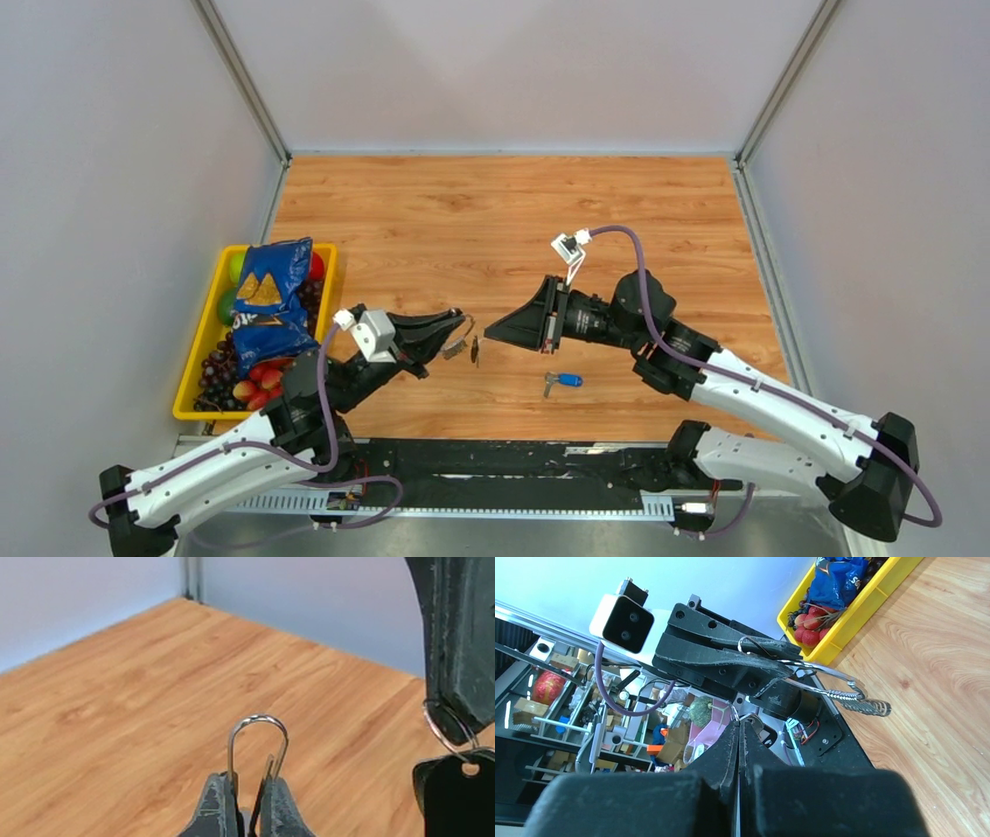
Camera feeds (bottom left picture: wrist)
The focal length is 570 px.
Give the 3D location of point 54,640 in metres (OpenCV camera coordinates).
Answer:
(-0.285, -0.083, 0.850)

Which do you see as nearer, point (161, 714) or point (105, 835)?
point (105, 835)

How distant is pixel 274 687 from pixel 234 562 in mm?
324

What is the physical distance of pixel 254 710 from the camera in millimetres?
713

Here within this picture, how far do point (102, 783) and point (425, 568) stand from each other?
47.2 centimetres

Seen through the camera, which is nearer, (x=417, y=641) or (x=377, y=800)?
(x=377, y=800)

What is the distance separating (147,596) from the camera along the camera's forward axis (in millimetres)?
986

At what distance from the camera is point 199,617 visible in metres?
0.945

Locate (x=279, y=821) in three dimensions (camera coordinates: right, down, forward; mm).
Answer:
(6, 24, 109)

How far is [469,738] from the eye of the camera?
0.142 meters

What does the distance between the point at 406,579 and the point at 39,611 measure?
52.7 centimetres

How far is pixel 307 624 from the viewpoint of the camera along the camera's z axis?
956mm

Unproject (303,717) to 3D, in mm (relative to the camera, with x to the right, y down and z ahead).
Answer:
(69, 26, 701)

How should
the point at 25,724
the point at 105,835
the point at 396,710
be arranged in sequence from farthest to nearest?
the point at 396,710 → the point at 25,724 → the point at 105,835

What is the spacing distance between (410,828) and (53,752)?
388 millimetres

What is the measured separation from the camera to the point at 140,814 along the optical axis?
0.549 m

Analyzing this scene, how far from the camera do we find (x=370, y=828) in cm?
54.1

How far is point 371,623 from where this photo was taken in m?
0.884

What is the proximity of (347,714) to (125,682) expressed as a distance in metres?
0.294

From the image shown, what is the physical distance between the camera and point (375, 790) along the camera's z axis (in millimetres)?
590

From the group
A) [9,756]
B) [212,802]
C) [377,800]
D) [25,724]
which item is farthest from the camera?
[25,724]

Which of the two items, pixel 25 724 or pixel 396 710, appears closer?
pixel 25 724

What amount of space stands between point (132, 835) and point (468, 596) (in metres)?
0.436
